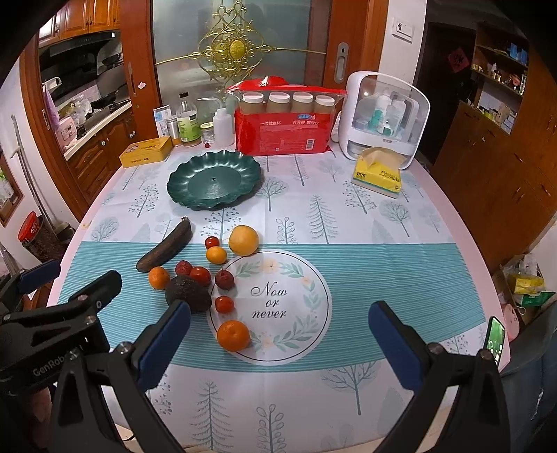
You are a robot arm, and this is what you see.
Seen from the camera, which is farther off, the large orange or the tablecloth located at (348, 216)? Use a full sentence. Answer: Given the large orange and the tablecloth, the farther one from the lens is the tablecloth.
How wide does the large orange measure (centimeters)? Use a full sentence. Answer: The physical width of the large orange comes out to 5.2 cm.
Not the pixel distance, the real one: how far is the tablecloth from the large orange located at (244, 239) (centimeters)? Use a full sentence. Answer: The large orange lies at a distance from the tablecloth of about 24.1 cm.
